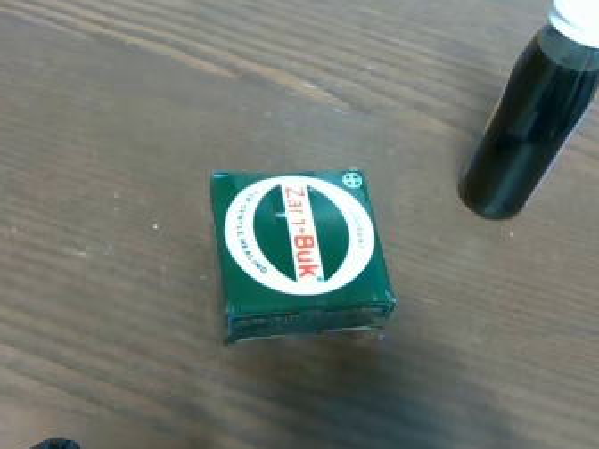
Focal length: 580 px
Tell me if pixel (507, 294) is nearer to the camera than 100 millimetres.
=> no
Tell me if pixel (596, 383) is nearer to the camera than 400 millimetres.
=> yes
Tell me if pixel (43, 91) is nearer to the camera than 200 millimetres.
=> no
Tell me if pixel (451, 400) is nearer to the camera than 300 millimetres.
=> yes
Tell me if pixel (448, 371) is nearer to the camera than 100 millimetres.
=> no
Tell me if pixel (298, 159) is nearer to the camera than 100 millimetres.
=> no
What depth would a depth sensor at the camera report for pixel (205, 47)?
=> 320 millimetres
